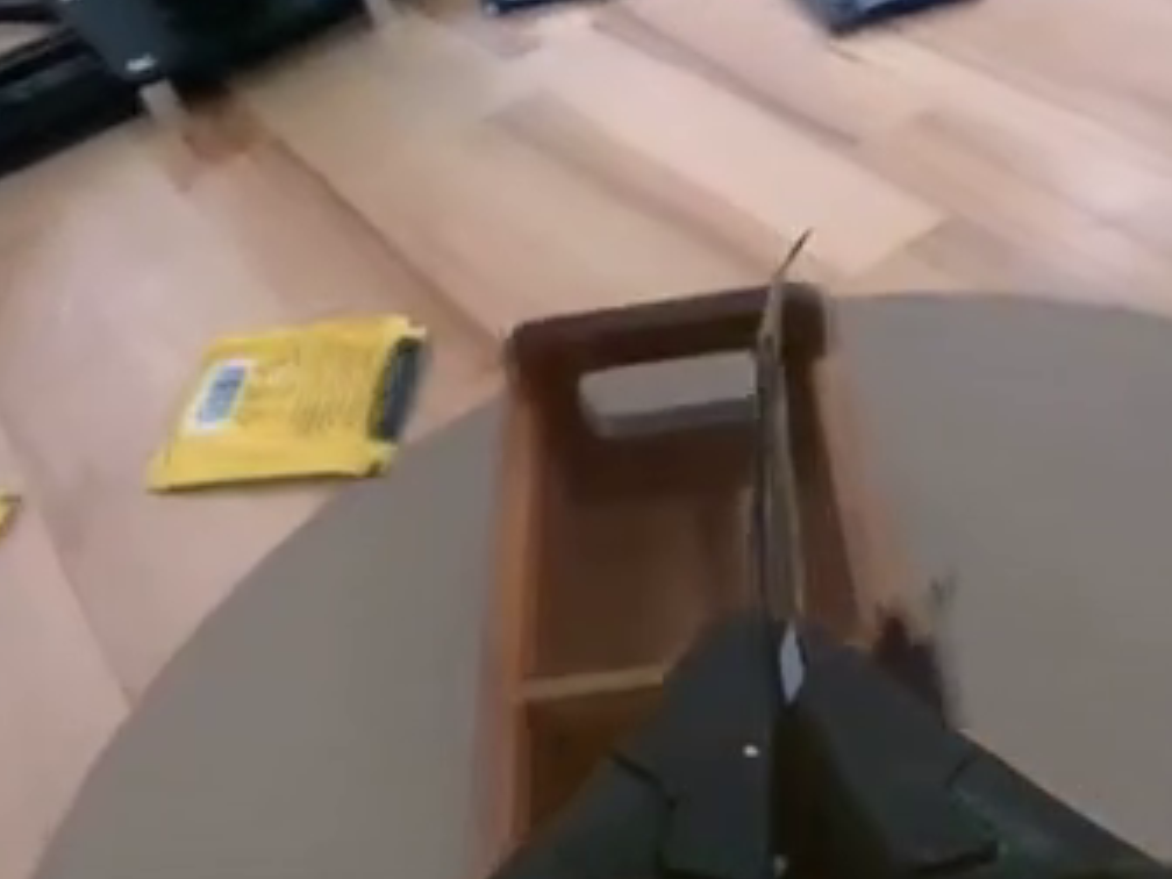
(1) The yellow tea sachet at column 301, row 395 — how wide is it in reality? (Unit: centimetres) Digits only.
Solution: 7.1
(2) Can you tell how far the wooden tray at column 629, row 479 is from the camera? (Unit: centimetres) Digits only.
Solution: 27.1
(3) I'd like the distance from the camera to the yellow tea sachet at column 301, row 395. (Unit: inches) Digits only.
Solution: 13.2
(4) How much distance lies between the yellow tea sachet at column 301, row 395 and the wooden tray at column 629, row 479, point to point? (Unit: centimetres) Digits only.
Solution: 12.0
